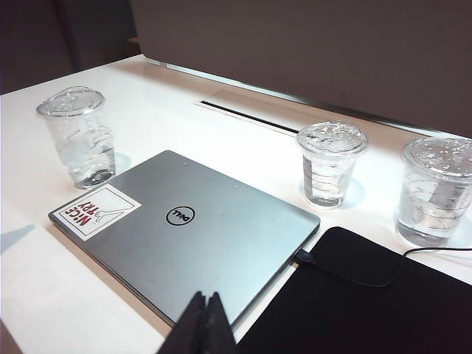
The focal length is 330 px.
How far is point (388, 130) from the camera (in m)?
0.704
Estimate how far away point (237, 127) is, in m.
0.739
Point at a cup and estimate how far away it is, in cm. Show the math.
Position in the image: (77, 136)
Edges: (56, 149), (105, 124)
Apparent span = sqrt((105 - 56)^2 + (149 - 124)^2) = 55 px
Actual span: about 8.1 cm
Depth = focal length * actual span / apparent span = 330 * 8.1 / 55 = 48.6 cm
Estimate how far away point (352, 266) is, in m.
0.407
